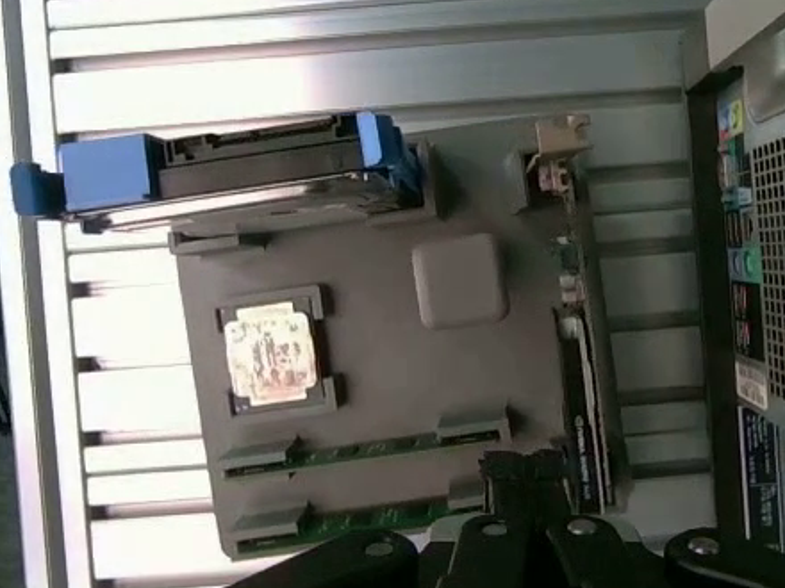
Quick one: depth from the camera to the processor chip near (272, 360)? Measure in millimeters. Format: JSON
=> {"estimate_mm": 350}
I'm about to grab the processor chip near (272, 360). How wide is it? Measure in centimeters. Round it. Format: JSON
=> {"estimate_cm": 4}
